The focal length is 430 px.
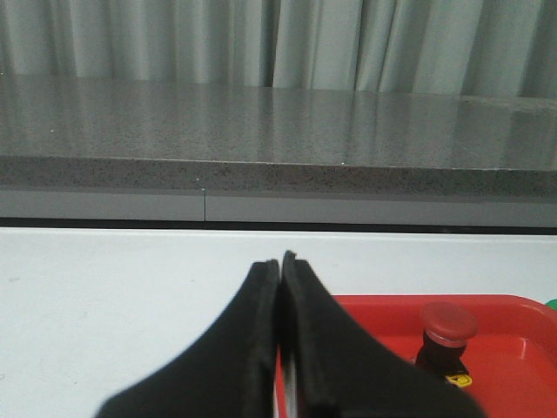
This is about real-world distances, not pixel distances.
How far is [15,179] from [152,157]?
170 millimetres

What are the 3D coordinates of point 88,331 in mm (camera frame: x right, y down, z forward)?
(-170, 126, 384)

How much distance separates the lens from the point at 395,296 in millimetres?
402

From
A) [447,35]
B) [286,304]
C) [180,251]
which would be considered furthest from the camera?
[447,35]

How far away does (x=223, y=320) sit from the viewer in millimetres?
85

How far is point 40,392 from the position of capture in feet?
1.056

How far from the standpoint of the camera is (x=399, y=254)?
537mm

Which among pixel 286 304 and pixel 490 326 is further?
pixel 490 326

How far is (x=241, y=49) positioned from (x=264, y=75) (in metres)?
0.080

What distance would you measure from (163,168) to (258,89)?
0.546 m

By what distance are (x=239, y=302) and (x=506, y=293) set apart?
1.517 ft

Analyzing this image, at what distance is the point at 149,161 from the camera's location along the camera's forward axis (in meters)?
0.531

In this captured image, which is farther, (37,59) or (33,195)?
(37,59)

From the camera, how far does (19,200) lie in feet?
1.811

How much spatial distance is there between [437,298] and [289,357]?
0.348 meters

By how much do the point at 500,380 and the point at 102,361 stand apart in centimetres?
32.7

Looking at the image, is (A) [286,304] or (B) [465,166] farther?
(B) [465,166]

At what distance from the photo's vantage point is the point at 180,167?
53.7 cm

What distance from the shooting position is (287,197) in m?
0.568

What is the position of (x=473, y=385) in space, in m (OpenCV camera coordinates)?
(0.157, 0.158, 0.348)

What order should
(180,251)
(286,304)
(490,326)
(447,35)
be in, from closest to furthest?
(286,304), (490,326), (180,251), (447,35)

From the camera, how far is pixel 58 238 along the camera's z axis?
0.534 m

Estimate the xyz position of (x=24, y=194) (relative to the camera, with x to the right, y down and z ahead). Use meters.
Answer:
(-0.324, 0.006, 0.547)
